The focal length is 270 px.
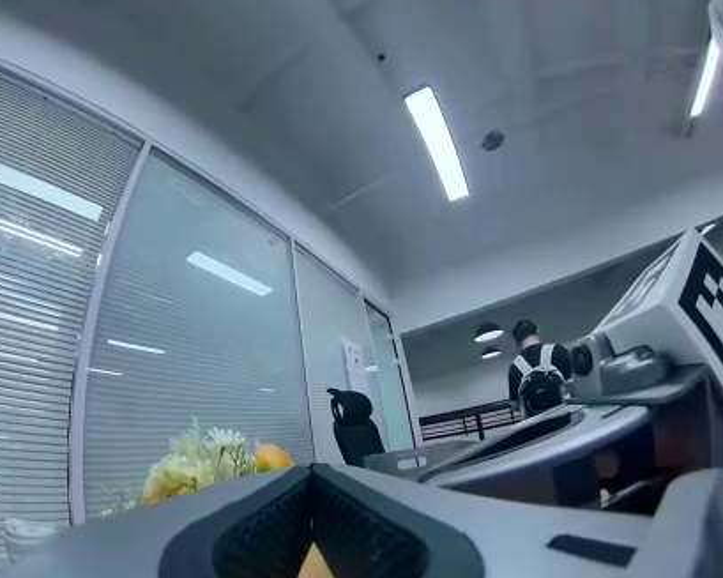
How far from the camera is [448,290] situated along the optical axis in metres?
3.444

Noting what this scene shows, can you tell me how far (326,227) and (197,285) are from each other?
1763 mm

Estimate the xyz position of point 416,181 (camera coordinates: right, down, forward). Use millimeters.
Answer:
(675, -1290, 3189)

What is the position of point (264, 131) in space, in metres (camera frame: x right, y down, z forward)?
(-0.840, -1.511, 2.243)

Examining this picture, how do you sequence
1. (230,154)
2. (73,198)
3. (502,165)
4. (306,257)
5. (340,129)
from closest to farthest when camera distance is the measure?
(73,198), (230,154), (306,257), (340,129), (502,165)

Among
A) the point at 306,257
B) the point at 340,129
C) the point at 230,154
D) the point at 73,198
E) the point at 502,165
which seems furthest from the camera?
the point at 502,165

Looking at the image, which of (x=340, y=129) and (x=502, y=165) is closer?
(x=340, y=129)

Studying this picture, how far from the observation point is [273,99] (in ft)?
6.746

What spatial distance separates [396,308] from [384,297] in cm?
27.1

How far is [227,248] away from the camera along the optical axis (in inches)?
49.05

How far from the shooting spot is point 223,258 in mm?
1193

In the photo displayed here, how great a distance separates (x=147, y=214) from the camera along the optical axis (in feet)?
2.842

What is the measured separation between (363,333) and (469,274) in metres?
1.769

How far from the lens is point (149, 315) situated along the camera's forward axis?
0.729 metres

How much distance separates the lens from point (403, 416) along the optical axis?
274.4 cm

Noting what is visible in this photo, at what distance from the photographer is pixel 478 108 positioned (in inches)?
100.69

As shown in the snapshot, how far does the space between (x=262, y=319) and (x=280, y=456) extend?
1.152 metres

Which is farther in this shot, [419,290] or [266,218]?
[419,290]

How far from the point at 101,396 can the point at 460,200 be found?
12.988 ft

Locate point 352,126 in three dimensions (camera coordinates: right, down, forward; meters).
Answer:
(-0.034, -1.606, 2.490)

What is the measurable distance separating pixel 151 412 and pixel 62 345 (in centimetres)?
34.0

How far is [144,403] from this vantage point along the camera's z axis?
0.589 m
